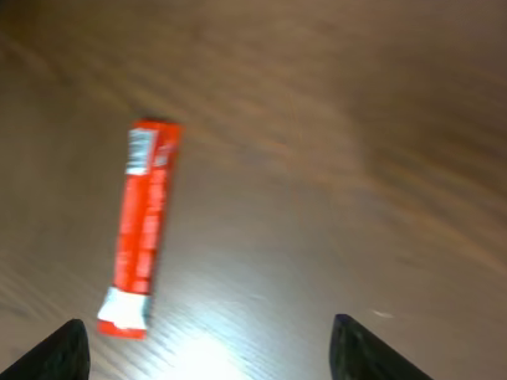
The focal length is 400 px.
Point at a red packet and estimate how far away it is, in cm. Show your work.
Pixel: (154, 134)
Opposite edges: (120, 337), (157, 120)
Apparent span = √((157 − 120)² + (337 − 120)²) = 220 px
Real span ≈ 15.9 cm
Depth = focal length × real span ÷ apparent span = 400 × 15.9 ÷ 220 = 28.9 cm
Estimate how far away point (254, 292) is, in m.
0.269
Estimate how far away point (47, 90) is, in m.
0.330
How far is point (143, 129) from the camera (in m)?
0.294
